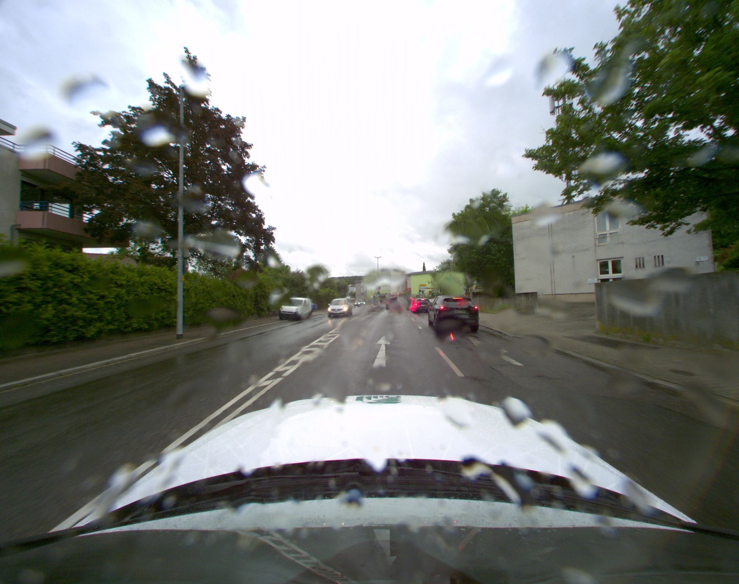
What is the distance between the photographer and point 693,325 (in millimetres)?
6604

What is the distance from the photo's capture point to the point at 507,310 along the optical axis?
67.1 ft

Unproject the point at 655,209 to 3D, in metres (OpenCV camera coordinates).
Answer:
(10.74, -3.04, 10.57)

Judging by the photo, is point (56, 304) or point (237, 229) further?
point (237, 229)

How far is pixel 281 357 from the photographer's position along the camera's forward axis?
6969mm

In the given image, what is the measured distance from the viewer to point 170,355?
328 inches

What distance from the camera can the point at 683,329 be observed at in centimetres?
682

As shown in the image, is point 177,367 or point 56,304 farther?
point 177,367

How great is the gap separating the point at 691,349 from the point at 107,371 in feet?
44.7

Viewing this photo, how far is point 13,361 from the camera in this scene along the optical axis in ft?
23.1

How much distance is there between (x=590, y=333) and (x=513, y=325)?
3.58 meters

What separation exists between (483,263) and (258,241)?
24.2 metres

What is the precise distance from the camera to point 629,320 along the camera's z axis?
8.41 metres

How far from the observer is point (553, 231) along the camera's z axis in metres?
25.5

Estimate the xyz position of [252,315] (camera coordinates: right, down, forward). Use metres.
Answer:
(-9.09, 1.86, 20.60)

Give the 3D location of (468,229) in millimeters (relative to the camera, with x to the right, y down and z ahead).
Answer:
(11575, -7347, 34093)

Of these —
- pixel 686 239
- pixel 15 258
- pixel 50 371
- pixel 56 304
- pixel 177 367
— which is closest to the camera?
pixel 50 371

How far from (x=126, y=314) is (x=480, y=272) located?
3584 cm

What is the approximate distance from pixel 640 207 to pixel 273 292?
2360cm

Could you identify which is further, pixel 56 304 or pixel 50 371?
pixel 56 304

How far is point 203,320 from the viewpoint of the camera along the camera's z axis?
14.8 metres

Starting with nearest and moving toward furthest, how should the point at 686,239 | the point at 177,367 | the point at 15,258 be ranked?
the point at 15,258 < the point at 177,367 < the point at 686,239

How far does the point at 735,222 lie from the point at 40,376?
18624 mm
